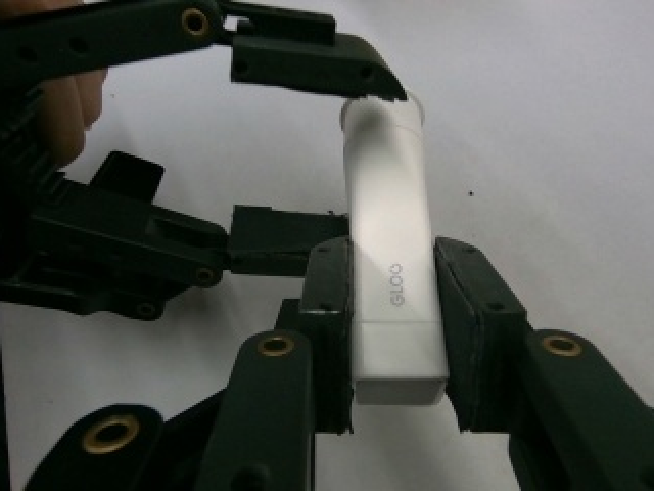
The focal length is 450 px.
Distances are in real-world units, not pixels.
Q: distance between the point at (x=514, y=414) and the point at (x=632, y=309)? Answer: 11.0 centimetres
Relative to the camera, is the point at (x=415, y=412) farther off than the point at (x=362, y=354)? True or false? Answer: true
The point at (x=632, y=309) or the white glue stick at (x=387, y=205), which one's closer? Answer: the white glue stick at (x=387, y=205)
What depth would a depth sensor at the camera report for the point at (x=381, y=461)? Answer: 13.5 centimetres
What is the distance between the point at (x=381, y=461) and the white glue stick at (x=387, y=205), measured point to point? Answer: 8.7 centimetres
